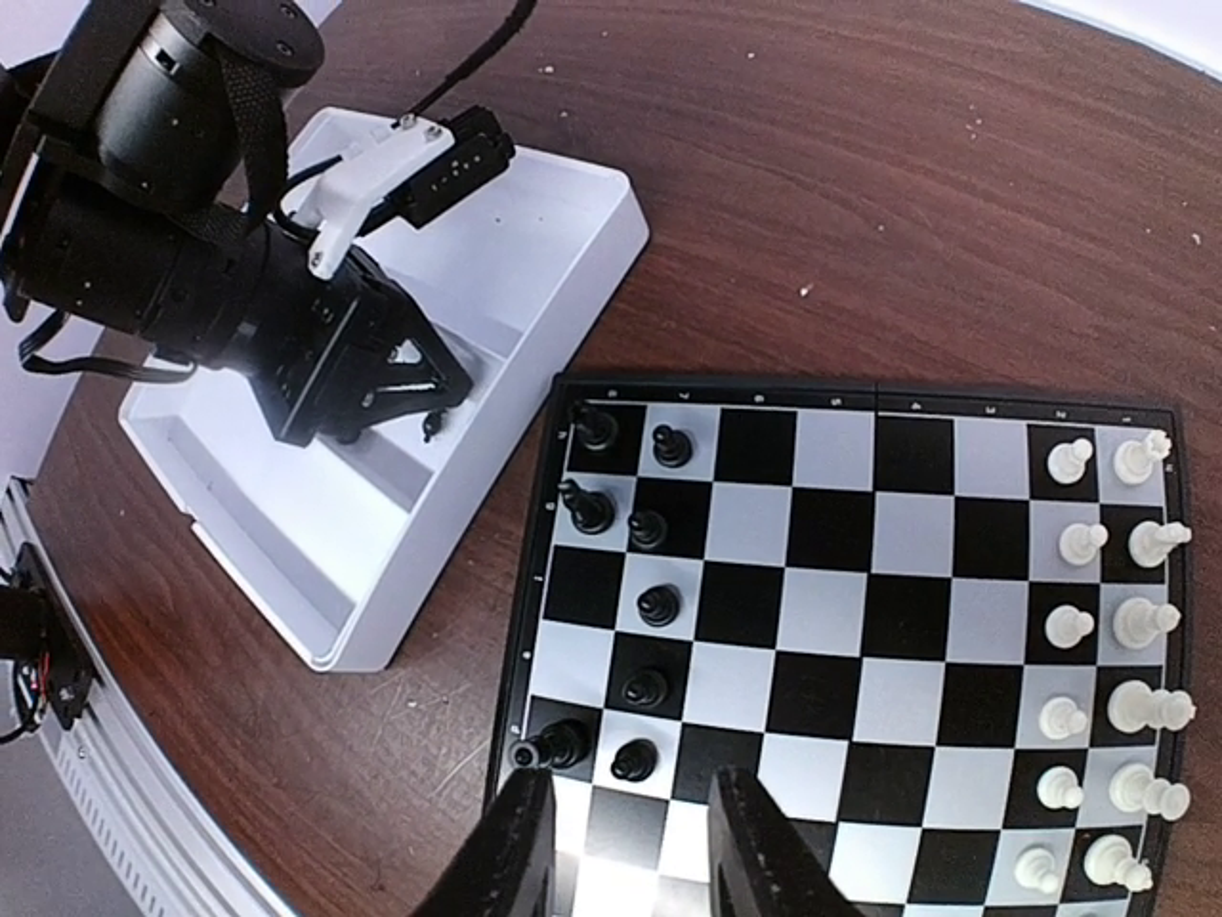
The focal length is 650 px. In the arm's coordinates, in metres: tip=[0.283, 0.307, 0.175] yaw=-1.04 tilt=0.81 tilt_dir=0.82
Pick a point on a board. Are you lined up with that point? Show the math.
Board: at (867, 572)
Where the gripper would land if it went straight down: (745, 731)
Gap right in the image ≈ 0.049 m
Gap up in the image ≈ 0.056 m
Image right, in the arm's axes = (cos(yaw), sin(yaw)) = (cos(-1.04), sin(-1.04)) = (0.506, -0.862)
Image up, in the arm's axes = (-sin(yaw), cos(yaw)) = (0.862, 0.506)
Move = gap right × image right + gap up × image up = 0.049 × (0.506, -0.862) + 0.056 × (0.862, 0.506) = (0.073, -0.014) m
Goal = tip + move = (0.283, 0.307) + (0.073, -0.014) = (0.356, 0.293) m
Length of the move = √(0.073² + (-0.014)²) = 0.074 m
Lined up (within 0.02 m)? 0.074 ≥ 0.02, so no
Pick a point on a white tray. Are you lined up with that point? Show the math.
White tray: at (337, 535)
Where the gripper would land if it went straight down: (745, 731)
Gap right in the image ≈ -0.206 m
Gap up in the image ≈ 0.092 m
Image right, in the arm's axes = (cos(yaw), sin(yaw)) = (cos(-1.04), sin(-1.04)) = (0.506, -0.862)
Image up, in the arm's axes = (-sin(yaw), cos(yaw)) = (0.862, 0.506)
Move = gap right × image right + gap up × image up = -0.206 × (0.506, -0.862) + 0.092 × (0.862, 0.506) = (-0.025, 0.224) m
Goal = tip + move = (0.283, 0.307) + (-0.025, 0.224) = (0.258, 0.531) m
Length of the move = √((-0.025)² + 0.224²) = 0.225 m
Lined up (within 0.02 m)? 0.225 ≥ 0.02, so no
